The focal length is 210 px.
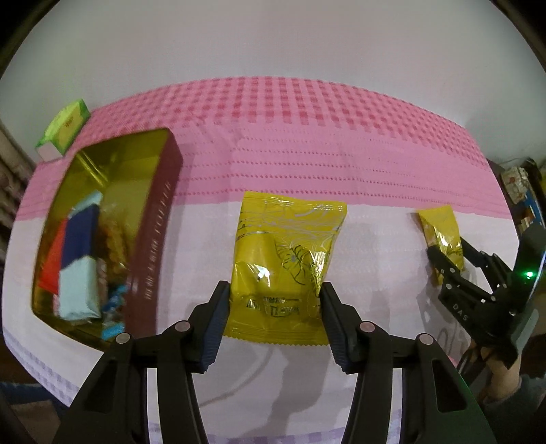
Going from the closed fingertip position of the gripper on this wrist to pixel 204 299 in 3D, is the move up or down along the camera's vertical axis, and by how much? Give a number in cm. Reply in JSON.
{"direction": "down", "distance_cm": 2.6}

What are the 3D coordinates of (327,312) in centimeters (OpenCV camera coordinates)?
(2.6, 3.9, 9.4)

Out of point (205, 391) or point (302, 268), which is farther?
point (205, 391)

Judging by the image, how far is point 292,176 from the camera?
9.10 inches

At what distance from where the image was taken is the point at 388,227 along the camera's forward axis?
213mm

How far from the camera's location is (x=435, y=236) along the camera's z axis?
0.633ft

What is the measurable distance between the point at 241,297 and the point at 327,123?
0.27m

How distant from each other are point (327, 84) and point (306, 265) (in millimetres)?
386

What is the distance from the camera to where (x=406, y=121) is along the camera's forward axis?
1.004ft

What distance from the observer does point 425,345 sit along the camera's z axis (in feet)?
0.19

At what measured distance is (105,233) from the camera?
0.559 ft

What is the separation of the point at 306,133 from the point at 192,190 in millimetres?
166

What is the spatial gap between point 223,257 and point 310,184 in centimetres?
12.1

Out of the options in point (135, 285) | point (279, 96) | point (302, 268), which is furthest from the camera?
point (279, 96)

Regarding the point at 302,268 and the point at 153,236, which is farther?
the point at 153,236

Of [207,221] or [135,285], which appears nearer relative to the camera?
[135,285]

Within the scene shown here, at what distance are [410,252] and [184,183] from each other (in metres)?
0.27

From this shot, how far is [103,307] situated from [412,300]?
30.5 cm

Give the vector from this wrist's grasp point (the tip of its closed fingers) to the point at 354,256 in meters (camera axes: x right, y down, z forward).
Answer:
(0.080, -0.010, 0.068)

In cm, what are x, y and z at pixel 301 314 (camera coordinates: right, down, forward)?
(1.5, 4.5, 10.7)

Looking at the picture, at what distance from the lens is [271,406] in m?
0.14

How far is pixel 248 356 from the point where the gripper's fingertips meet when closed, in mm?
80

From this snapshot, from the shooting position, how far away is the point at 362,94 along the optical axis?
32.7 cm

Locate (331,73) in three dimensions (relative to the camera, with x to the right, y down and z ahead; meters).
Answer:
(0.115, -0.312, 0.318)

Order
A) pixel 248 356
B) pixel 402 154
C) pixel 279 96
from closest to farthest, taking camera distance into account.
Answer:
pixel 248 356, pixel 402 154, pixel 279 96

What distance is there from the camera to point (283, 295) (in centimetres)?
10.7

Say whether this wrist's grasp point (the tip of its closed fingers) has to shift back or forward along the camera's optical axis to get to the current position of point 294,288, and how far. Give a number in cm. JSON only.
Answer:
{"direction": "back", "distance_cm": 2.3}
